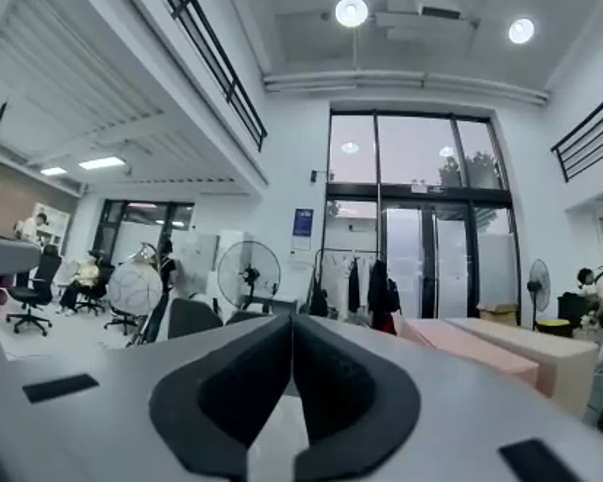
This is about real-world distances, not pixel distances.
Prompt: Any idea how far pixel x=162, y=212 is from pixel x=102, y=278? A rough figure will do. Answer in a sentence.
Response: They're about 1.8 metres apart.

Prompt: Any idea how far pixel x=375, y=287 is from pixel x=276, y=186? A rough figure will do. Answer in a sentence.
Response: They're about 2.3 metres apart.

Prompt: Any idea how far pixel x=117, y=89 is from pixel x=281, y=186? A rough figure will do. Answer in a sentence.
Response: They're about 2.7 metres apart.

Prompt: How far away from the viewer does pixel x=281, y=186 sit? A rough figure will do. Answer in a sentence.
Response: The depth is 3.7 metres.

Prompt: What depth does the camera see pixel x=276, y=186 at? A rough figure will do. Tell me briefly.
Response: Maybe 3.7 metres.

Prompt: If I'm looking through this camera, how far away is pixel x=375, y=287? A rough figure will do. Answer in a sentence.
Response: I'd say 2.9 metres.

